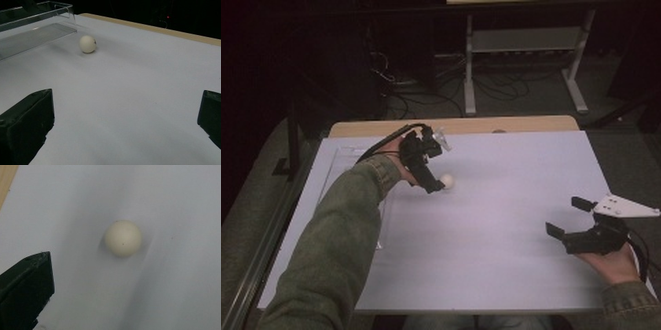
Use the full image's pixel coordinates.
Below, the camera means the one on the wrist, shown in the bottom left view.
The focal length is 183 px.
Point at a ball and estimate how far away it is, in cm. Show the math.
Location: (123, 238)
Opposite edges: (109, 226), (136, 252)
Size in the image = √((136 - 109)² + (252 - 226)²) = 37 px
Actual size ≈ 4.0 cm
Distance from the camera = focal length × actual size / size in the image = 183 × 4.0 / 37 = 19.8 cm
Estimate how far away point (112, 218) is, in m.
0.230
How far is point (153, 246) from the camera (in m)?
0.215
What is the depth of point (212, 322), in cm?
19.3
